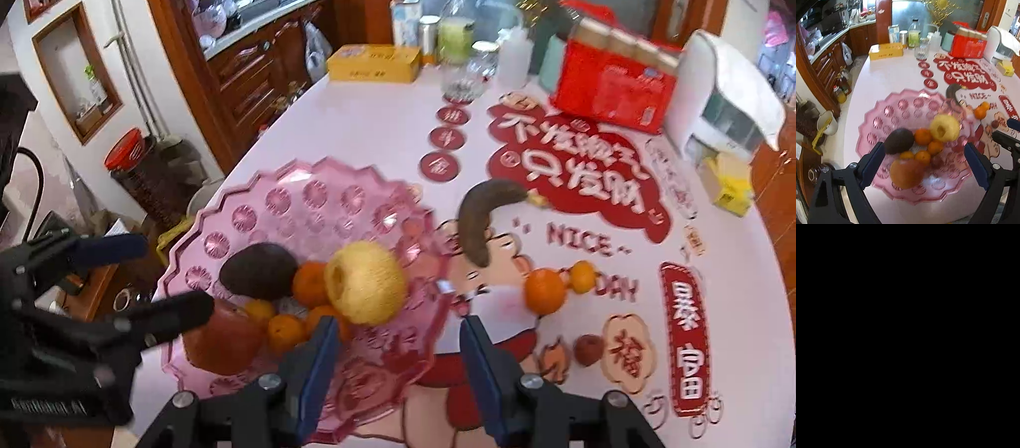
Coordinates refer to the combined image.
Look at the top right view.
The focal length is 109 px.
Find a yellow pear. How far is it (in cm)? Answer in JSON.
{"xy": [944, 127], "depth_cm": 23.2}
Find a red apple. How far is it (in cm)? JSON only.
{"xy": [906, 172], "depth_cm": 17.2}
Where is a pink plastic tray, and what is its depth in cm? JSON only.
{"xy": [889, 107], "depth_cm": 27.7}
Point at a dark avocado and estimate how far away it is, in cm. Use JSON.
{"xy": [899, 144], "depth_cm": 23.0}
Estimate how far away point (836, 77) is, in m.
1.030
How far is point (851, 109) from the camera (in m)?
0.316
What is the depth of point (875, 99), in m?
0.347
